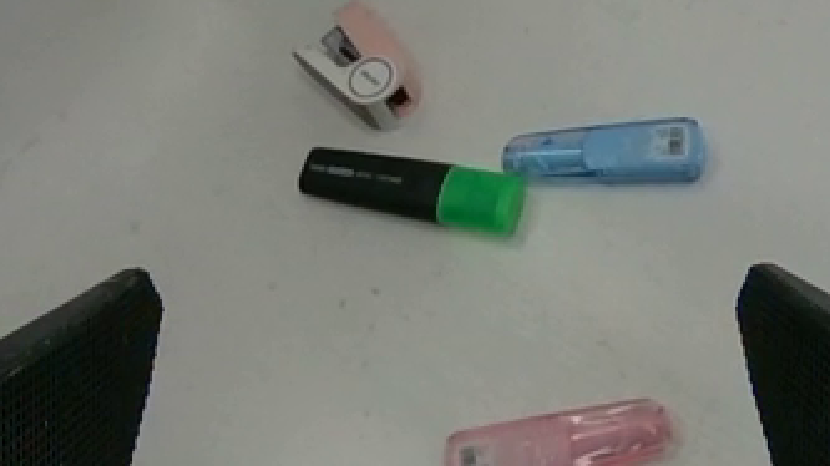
- If the pink white stapler and the blue marker at (x=606, y=153) swapped places, on which side of the pink white stapler would the blue marker at (x=606, y=153) then be in the image, right or left?
- left
- Scanning the image right to left, which of the pink white stapler or the blue marker at (x=606, y=153) would the arm reach last?
- the pink white stapler
